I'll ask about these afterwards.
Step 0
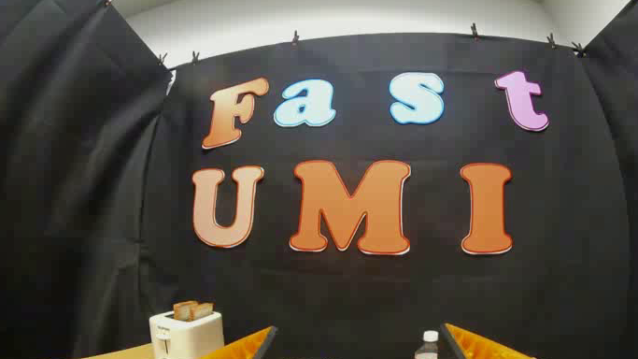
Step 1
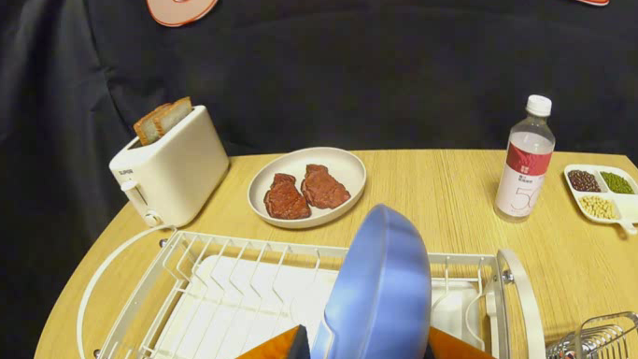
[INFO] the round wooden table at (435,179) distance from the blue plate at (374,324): 428mm
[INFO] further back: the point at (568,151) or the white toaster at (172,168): The point at (568,151)
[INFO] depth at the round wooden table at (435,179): 479mm
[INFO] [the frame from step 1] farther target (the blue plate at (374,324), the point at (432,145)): The point at (432,145)
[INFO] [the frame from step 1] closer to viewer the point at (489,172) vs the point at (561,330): The point at (561,330)
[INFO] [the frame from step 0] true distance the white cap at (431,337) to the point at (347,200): 491mm
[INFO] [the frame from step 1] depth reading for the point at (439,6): 423mm
